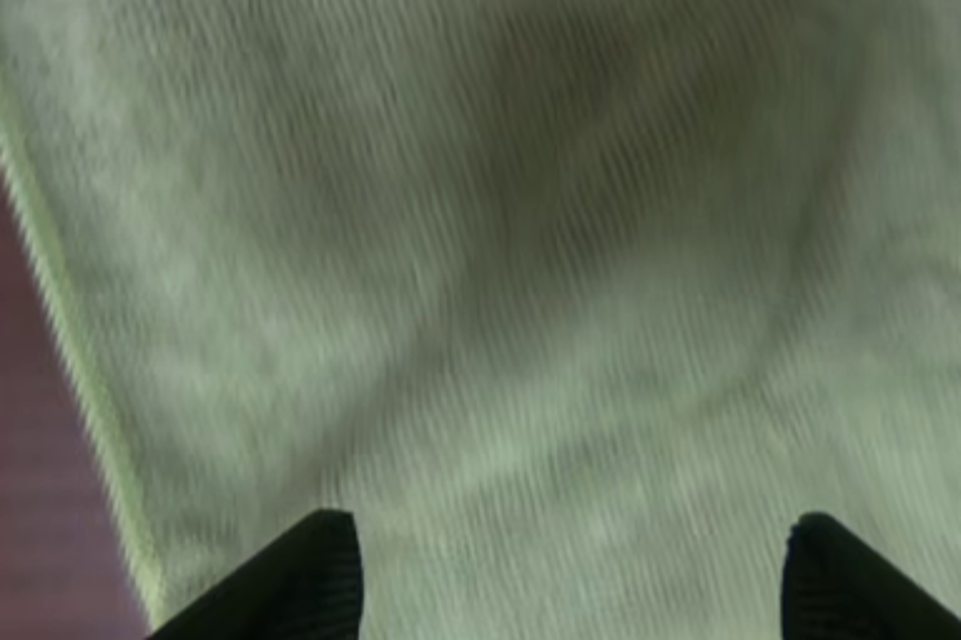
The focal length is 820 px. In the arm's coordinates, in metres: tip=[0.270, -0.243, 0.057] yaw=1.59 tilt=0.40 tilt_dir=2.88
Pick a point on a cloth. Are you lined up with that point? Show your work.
Cloth: at (661, 179)
Going straight down, the gripper lands at: (520, 408)
Error right in the image ≈ 0.027 m
Error up in the image ≈ 0.045 m
Image right, in the arm's axes = (cos(yaw), sin(yaw)) = (cos(1.59), sin(1.59)) = (-0.019, 1.000)
Image up, in the arm's axes = (-sin(yaw), cos(yaw)) = (-1.000, -0.019)
Move = error right · image right + error up · image up = 0.027 · (-0.019, 1.000) + 0.045 · (-1.000, -0.019) = (-0.046, 0.026) m
Goal = tip + move = (0.270, -0.243) + (-0.046, 0.026) = (0.224, -0.217) m
Distance to move = √((-0.046)² + 0.026²) = 0.053 m
Lined up (within 0.02 m)? 0.053 ≥ 0.02, so no
